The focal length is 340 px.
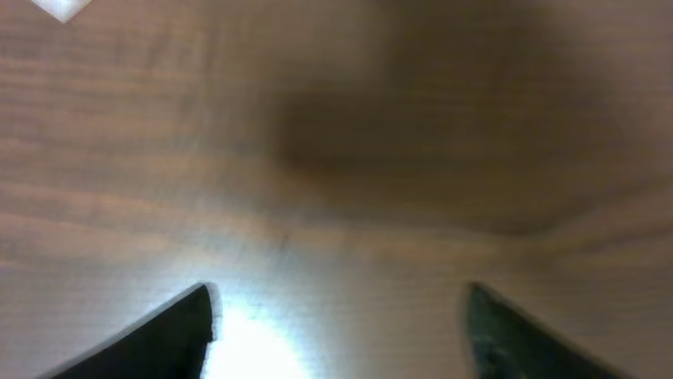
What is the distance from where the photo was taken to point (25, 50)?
149 millimetres

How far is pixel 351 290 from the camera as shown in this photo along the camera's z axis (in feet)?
0.54

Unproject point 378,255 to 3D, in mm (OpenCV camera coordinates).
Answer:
(21, 32, 164)

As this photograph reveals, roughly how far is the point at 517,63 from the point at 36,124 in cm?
22.8

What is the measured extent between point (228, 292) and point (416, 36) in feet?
0.50

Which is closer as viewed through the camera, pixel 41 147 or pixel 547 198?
pixel 41 147

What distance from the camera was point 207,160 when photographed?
0.16 m

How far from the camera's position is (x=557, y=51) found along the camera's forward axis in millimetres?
172

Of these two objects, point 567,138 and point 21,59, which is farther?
point 567,138

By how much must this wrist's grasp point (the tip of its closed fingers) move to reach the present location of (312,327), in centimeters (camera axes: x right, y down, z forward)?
(-1.0, 3.2, 6.7)

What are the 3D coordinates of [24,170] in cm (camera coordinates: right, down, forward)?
(-13.6, -0.8, 14.9)

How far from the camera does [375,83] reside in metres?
0.16

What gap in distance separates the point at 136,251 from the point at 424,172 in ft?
0.46

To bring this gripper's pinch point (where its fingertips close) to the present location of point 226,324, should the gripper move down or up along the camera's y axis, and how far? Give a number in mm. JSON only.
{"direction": "down", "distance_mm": 29}

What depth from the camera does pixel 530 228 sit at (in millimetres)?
171

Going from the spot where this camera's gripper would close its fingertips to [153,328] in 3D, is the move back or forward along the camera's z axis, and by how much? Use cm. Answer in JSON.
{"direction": "back", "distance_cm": 2.8}

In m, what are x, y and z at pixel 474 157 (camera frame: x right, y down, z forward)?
(0.070, -0.015, 0.168)

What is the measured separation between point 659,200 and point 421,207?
0.426 ft

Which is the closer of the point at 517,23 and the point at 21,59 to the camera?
the point at 21,59

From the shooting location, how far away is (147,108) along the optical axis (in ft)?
0.51

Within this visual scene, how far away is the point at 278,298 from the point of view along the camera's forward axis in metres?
0.16

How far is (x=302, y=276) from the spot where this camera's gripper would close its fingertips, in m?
0.07

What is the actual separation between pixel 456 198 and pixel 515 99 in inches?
2.30

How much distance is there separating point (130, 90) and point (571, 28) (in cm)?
21.8

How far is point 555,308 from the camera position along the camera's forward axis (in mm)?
173
